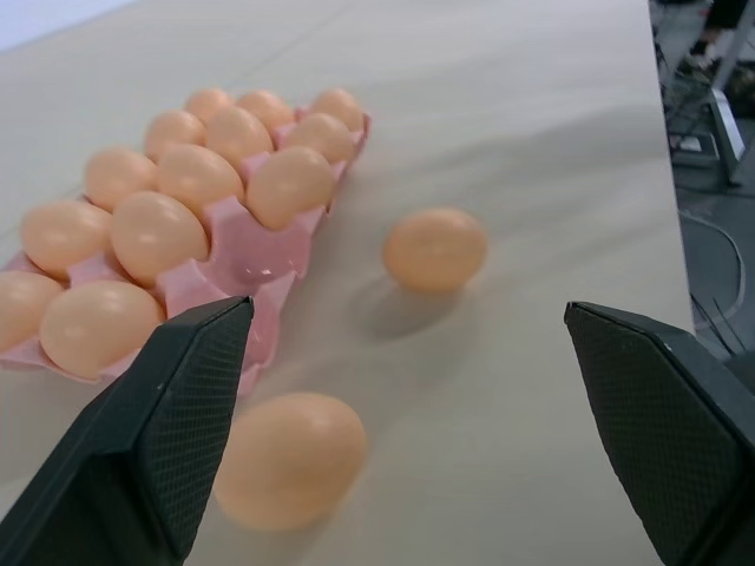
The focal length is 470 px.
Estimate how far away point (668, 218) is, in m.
0.259
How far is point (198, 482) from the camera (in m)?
0.072
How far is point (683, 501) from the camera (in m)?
0.065
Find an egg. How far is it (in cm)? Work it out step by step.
Pixel: (437, 248)
Edges: (382, 249), (485, 249)
Size in the image = 485 − 382 = 103 px
Actual size ≈ 4.6 cm
Distance = focal length × actual size ÷ size in the image = 470 × 4.6 ÷ 103 = 21.0 cm
